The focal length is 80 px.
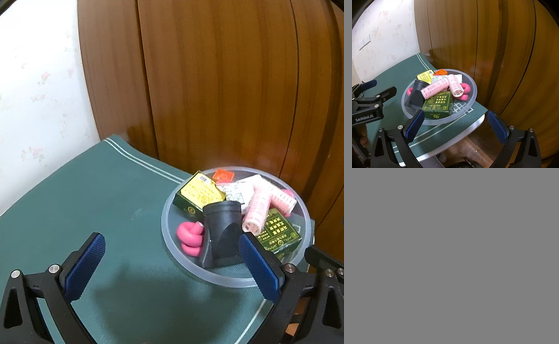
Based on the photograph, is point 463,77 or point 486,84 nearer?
point 486,84

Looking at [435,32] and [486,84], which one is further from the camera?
[435,32]

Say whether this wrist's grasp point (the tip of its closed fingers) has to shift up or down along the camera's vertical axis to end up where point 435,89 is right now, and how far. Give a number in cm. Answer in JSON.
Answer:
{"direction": "up", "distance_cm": 3.0}

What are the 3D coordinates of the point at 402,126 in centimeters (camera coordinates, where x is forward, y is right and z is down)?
(6.5, -5.6, 4.3)

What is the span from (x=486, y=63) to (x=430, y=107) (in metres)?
0.17

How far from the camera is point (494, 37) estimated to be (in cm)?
13.5

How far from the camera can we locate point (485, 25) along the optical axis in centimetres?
13.4

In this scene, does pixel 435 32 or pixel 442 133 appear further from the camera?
pixel 435 32

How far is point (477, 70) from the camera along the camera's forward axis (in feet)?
0.77

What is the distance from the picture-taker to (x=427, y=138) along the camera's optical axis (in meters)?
0.15

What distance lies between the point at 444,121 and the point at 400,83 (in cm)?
34.3

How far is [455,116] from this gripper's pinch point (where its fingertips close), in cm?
3.4

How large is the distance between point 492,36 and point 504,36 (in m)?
0.03

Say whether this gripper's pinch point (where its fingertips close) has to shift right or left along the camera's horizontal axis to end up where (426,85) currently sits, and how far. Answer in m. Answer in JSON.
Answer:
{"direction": "left", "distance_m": 0.074}

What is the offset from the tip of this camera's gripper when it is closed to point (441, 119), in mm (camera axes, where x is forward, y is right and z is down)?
(18, -27, 27)

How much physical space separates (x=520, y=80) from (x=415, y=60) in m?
0.58

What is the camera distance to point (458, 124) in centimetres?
17.5

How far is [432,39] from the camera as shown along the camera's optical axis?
392mm

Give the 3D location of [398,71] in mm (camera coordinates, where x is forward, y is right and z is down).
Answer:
(427, -371, -98)

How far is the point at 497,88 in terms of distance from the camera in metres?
0.19

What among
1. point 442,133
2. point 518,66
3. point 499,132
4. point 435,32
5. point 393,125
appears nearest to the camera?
point 499,132

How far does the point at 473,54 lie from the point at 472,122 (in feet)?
0.60

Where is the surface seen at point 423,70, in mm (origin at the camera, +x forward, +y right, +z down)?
(418, -176, -92)

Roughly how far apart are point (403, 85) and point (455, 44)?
30.7 cm

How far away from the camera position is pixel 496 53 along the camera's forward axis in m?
0.15

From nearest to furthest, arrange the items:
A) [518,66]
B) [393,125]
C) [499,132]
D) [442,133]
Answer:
[499,132] → [518,66] → [442,133] → [393,125]

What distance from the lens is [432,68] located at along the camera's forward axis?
420 millimetres
